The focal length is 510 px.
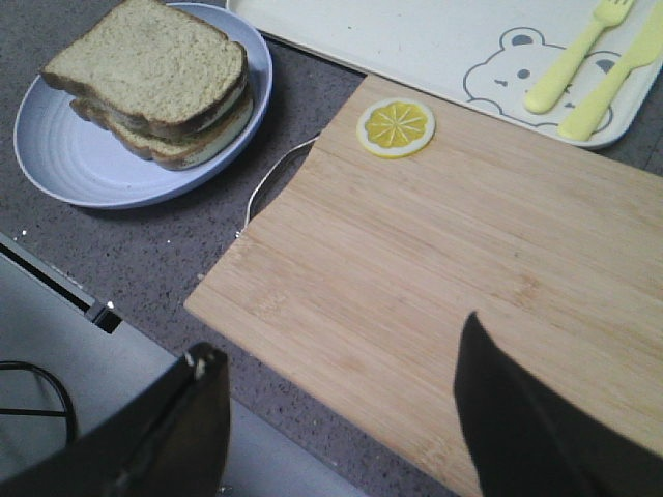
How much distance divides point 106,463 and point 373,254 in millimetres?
278

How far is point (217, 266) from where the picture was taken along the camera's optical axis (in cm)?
35.3

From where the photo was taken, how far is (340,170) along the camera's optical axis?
37.8 cm

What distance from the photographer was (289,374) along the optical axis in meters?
0.31

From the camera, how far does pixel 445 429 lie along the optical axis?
0.28m

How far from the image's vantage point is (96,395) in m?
1.24

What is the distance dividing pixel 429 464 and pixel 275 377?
0.352 ft

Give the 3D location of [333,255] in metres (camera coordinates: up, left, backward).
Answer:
(-0.013, -0.003, -0.344)

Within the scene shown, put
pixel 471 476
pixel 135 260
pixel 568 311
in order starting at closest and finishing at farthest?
1. pixel 471 476
2. pixel 568 311
3. pixel 135 260

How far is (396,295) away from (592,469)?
0.848 feet

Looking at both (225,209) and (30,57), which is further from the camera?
(30,57)

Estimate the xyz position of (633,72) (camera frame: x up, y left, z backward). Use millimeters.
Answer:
(126, -235, -395)

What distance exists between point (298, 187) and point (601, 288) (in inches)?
8.19

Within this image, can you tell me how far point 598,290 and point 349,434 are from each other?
6.70 inches

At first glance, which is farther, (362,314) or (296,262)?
(296,262)

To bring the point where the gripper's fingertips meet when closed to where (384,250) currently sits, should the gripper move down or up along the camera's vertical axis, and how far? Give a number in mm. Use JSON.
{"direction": "up", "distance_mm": 23}

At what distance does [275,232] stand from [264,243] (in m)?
0.01

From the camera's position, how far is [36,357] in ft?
4.31

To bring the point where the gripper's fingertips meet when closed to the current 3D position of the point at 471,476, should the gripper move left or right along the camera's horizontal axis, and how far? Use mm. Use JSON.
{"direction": "right", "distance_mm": 72}

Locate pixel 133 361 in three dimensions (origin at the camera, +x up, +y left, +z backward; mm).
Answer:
(-308, 478, -1259)

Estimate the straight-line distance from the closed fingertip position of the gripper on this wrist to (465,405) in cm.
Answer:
2.8

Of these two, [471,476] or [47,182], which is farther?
[47,182]

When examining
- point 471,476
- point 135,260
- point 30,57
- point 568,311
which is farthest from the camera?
point 30,57

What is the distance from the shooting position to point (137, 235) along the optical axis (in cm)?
39.9

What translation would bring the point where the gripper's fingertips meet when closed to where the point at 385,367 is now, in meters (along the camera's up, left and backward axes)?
(-0.045, -0.031, -0.186)

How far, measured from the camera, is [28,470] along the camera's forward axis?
0.225ft

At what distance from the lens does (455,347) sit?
30.2 centimetres
